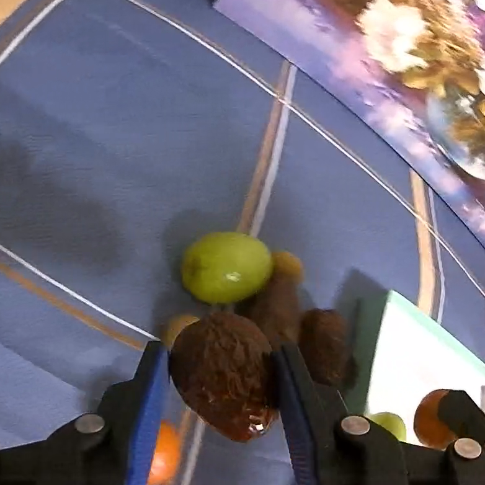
From the image, the width of the green apple located at (226, 266) is estimated at 51 mm.
